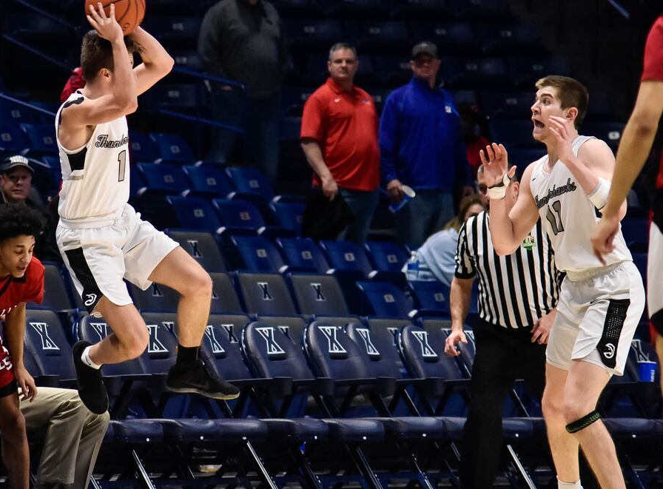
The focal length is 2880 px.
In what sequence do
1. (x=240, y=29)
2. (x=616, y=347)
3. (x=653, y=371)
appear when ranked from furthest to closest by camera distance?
(x=240, y=29) → (x=653, y=371) → (x=616, y=347)

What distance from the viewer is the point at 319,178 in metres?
20.1

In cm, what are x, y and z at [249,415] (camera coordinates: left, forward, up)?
(48, 1696, -101)

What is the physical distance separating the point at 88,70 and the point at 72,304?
5.07 m

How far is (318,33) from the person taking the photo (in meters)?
25.3

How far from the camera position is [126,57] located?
1094cm

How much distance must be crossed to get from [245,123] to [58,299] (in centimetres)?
577

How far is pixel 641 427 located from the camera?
16321 mm

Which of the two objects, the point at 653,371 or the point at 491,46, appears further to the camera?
the point at 491,46

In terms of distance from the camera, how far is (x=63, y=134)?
37.0ft

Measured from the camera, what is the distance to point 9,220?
41.6 ft

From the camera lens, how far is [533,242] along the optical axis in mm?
14285

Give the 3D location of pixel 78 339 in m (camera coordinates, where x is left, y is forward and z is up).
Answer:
(1.32, 15.04, -0.50)

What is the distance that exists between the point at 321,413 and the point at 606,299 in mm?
5545

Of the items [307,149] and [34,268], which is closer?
[34,268]

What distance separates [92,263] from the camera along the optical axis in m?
11.5

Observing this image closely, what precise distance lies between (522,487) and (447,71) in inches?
381

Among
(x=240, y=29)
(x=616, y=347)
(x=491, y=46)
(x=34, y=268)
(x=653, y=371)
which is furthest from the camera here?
(x=491, y=46)

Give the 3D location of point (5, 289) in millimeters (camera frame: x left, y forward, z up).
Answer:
(1462, 12934, -202)

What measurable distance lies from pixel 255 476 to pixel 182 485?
163 cm

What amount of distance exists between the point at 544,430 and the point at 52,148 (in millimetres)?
5615

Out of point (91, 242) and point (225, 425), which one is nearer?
point (91, 242)

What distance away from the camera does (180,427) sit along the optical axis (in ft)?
45.2
